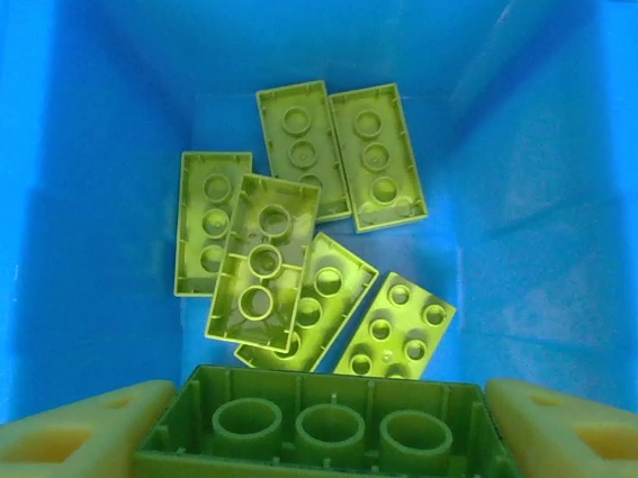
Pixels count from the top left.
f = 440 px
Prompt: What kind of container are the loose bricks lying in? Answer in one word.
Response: Bin

Prompt: Say whether the surface at column 508, row 405 is located less than 0.03 m from the camera that shot this. (Y/N)
Response: N

Prompt: Could you estimate how far the lime green brick at column 331, row 420 is from the camera? Reply in plain English.
Response: It's roughly 0.082 m from the lens.

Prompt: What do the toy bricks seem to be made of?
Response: They seem to be made of plastic.

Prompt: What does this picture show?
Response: A gripper holds a green toy brick above a blue bin that has several lime green toy bricks lying at the bottom.

Prompt: Please compute the straight-line distance between the lime green brick at column 331, row 420 and the surface at column 550, row 61. Reply in plain English.
Response: About 0.120 m.

